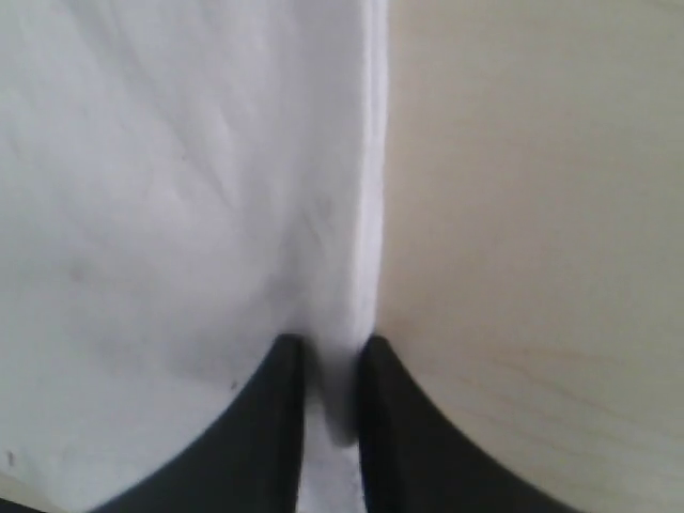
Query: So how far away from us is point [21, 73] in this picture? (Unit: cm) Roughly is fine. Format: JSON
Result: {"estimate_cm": 10}
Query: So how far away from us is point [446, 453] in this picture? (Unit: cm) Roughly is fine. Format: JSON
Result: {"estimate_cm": 7}
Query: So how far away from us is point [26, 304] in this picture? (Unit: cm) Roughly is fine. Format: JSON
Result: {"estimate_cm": 14}
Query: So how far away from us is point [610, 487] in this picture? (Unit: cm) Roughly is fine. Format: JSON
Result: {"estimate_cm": 12}
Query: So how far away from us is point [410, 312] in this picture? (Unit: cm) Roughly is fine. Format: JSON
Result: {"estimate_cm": 11}
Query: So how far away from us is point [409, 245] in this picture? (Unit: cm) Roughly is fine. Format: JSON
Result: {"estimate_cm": 10}
